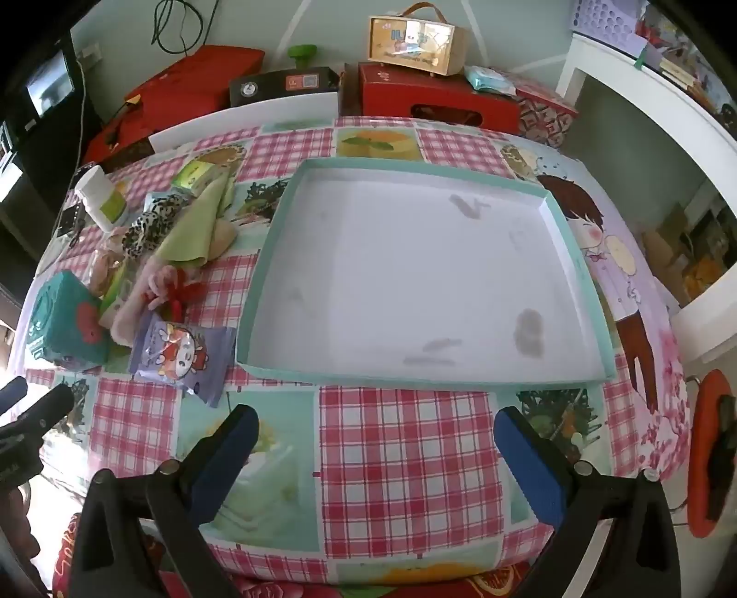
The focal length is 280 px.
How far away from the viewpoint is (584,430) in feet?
0.570

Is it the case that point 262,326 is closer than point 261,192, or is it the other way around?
point 262,326

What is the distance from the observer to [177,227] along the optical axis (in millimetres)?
202

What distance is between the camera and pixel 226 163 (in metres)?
0.310

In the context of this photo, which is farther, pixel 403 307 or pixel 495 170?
pixel 495 170

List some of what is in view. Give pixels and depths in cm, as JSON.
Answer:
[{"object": "shallow teal-rimmed tray", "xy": [578, 258], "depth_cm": 22.3}, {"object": "purple wipes packet", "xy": [182, 357], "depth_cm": 17.6}, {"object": "checked tabletop", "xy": [406, 460], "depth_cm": 16.8}]

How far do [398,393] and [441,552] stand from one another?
0.118 metres

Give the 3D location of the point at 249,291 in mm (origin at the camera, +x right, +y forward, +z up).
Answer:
(-87, 186, 23)

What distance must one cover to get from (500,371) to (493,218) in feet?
0.549

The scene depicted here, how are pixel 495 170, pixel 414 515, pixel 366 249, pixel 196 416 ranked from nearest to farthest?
pixel 414 515 → pixel 196 416 → pixel 366 249 → pixel 495 170

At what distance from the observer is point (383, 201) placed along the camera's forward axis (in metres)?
0.268

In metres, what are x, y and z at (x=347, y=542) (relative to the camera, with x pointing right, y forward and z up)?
(-0.016, 0.140, -0.138)

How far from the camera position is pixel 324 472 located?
162 mm

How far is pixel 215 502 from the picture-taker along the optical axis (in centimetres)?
6.2

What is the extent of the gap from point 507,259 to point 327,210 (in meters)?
0.180

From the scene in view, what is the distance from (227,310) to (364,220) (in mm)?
149

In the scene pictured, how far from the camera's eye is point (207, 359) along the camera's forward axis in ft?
0.597

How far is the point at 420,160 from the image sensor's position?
0.311m
